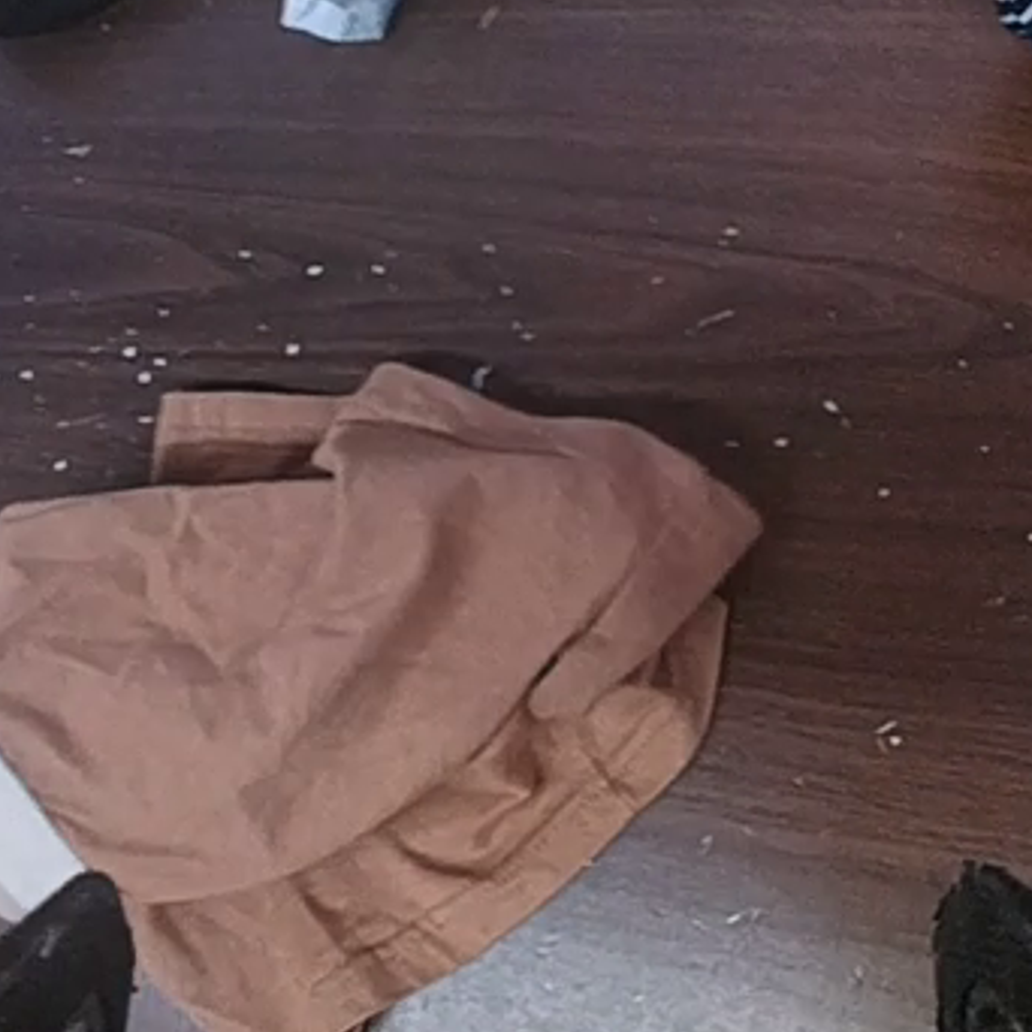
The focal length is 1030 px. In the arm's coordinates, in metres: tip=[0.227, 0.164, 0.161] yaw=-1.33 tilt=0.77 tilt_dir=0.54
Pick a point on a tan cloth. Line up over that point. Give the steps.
Tan cloth: at (345, 686)
Going straight down, the gripper lands at: (710, 804)
Gap right in the image ≈ -0.074 m
Gap up in the image ≈ 0.030 m
Image right, in the arm's axes = (cos(yaw), sin(yaw)) = (cos(-1.33), sin(-1.33)) = (0.238, -0.971)
Image up, in the arm's axes = (-sin(yaw), cos(yaw)) = (0.971, 0.238)
Move = gap right × image right + gap up × image up = -0.074 × (0.238, -0.971) + 0.030 × (0.971, 0.238) = (0.012, 0.079) m
Goal = tip + move = (0.227, 0.164) + (0.012, 0.079) = (0.239, 0.243) m
Distance to move = √(0.012² + 0.079²) = 0.080 m
Lined up before moving (within 0.02 m)? 0.080 ≥ 0.02, so no
